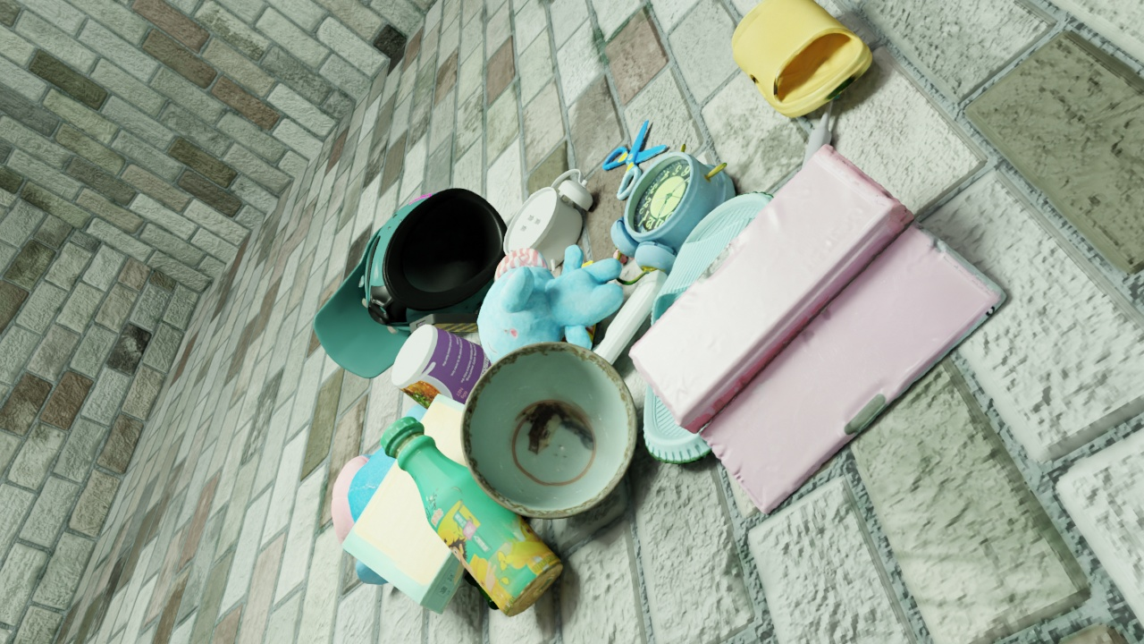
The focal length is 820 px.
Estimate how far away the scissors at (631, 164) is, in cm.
104.4
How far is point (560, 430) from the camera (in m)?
0.723
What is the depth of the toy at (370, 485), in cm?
101.6
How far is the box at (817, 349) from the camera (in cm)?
61.2
